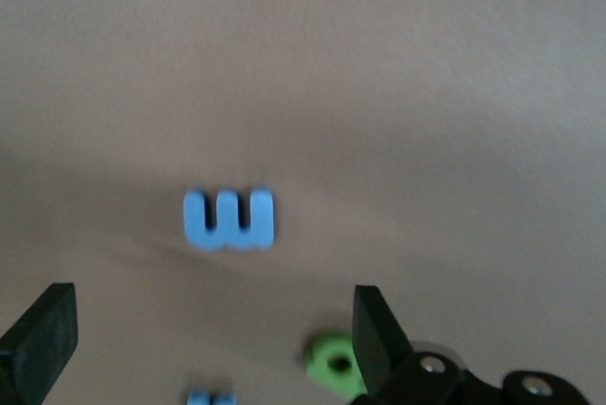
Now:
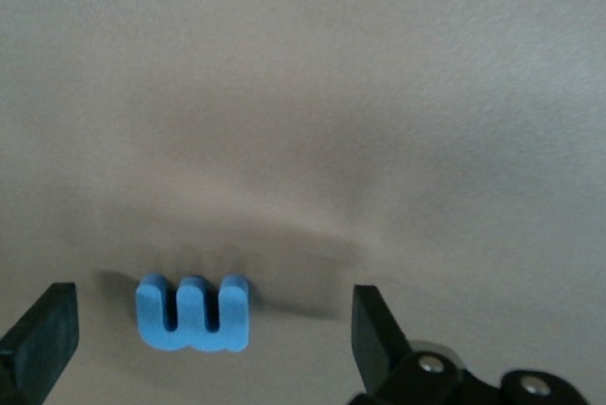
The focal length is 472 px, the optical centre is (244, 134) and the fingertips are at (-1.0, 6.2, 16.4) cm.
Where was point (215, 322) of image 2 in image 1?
[247, 224]
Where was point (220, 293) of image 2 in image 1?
[251, 199]
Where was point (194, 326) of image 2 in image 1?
[230, 228]
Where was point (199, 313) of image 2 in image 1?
[234, 216]
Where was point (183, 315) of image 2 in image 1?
[221, 219]
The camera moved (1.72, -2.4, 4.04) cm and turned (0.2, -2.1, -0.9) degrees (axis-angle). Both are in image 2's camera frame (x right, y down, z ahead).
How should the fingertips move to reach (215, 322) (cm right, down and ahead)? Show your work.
Same point in image 1: (247, 224)
Lens distortion: small
With the camera's turn undone = (247, 224) rotated by (-0.2, 2.1, 0.9) degrees = (263, 226)
Parallax in y = 226 - 322 = -96 px
Pixels from centre = 226 - 134 = 92 px
Depth = (focal length * move down - pixels from centre * move ahead) / parallax = (472 * (-2.4) - 92 * 4.04) / (-96) = (-1132.8 - 371.68) / (-96) = -1504.48 / (-96) = 15.7 cm
Right of the camera = (x - centre x) * depth / focal length = (215 - 244) * 15.7 / 472 = -1.0 cm
Down from the camera = (y - centre y) * depth / focal length = (322 - 134) * 15.7 / 472 = 6.3 cm
From the fingertips = (right, down, depth) - fingertips = (-1.0, 6.3, 15.7) - (-1.0, 6.2, 16.4) = (0.0, 0.1, -0.7) cm
Is that point where the fingertips would close? yes
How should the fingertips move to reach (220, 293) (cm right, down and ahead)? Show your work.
Same point in image 1: (251, 199)
Lens distortion: small
With the camera's turn undone = (251, 199) rotated by (-0.2, 2.1, 0.9) degrees = (267, 201)
Parallax in y = 201 - 293 = -92 px
Pixels from centre = 201 - 134 = 67 px
Depth = (focal length * move down - pixels from centre * move ahead) / parallax = (472 * (-2.4) - 67 * 4.04) / (-92) = (-1132.8 - 270.68) / (-92) = -1403.48 / (-92) = 15.3 cm
Right of the camera = (x - centre x) * depth / focal length = (220 - 244) * 15.3 / 472 = -0.8 cm
Down from the camera = (y - centre y) * depth / focal length = (293 - 134) * 15.3 / 472 = 5.2 cm
From the fingertips = (right, down, depth) - fingertips = (-0.8, 5.2, 15.3) - (-1.0, 6.2, 16.4) = (0.2, -1.0, -1.1) cm
Is that point where the fingertips would close? maybe
